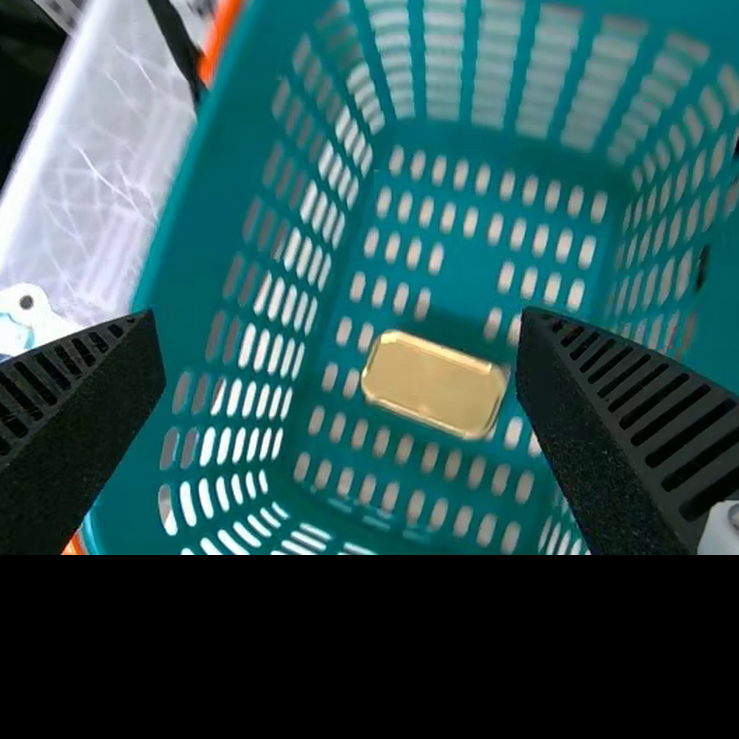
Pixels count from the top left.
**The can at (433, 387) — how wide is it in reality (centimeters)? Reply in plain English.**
It measures about 5.2 cm.

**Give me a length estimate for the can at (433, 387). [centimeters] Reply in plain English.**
9.1 cm, roughly.

